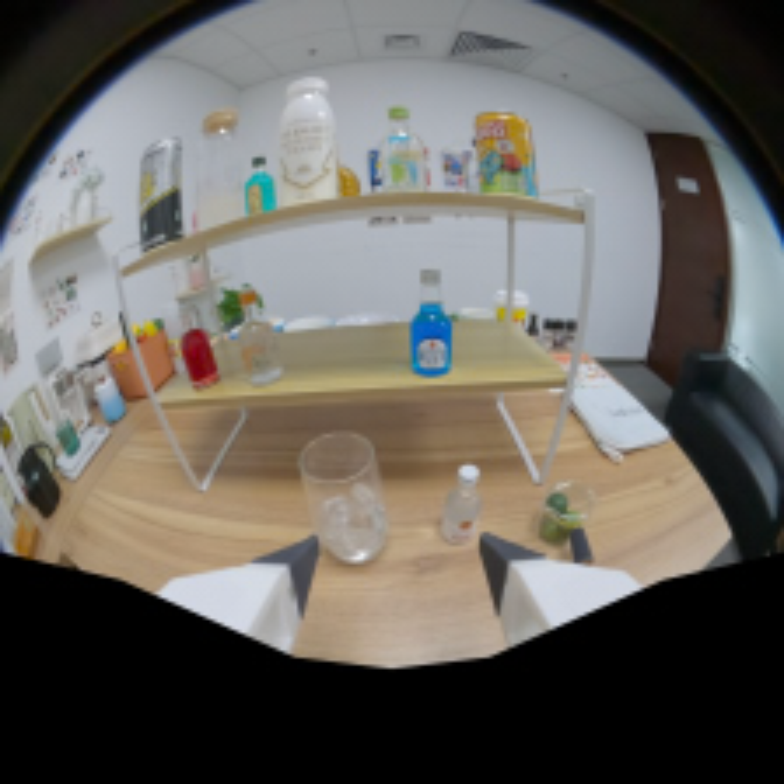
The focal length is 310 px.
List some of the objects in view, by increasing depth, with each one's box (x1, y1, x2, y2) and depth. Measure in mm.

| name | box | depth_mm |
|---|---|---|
| clear glass bottle | [382, 105, 427, 192] | 200 |
| glass cup with limes | [539, 480, 595, 546] | 269 |
| blue liquid bottle | [410, 270, 452, 378] | 271 |
| white bottle | [441, 466, 483, 546] | 274 |
| clear glass bottle | [238, 287, 284, 385] | 276 |
| clear glass bottle | [245, 158, 276, 214] | 287 |
| red liquid bottle | [182, 308, 220, 388] | 287 |
| clear drinking glass | [298, 430, 388, 564] | 288 |
| two-tier wooden shelf | [116, 189, 595, 490] | 336 |

